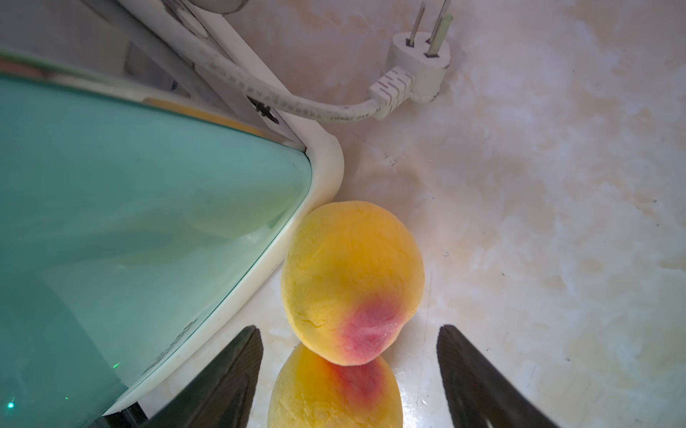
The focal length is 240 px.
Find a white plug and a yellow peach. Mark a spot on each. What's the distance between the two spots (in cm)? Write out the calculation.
White plug: pixel (418, 60), depth ≈ 12.2 cm
Yellow peach: pixel (325, 394), depth ≈ 11.9 cm
Offset in the image plane ≈ 16.5 cm
Depth offset = 12.2 − 11.9 = 0.3 cm
Distance = √(offset in the image plane² + depth offset²) = √(16.5² + 0.3²) = 16.5 cm
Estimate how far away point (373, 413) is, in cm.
12.1
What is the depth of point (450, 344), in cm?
7.9
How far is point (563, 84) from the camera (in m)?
0.14
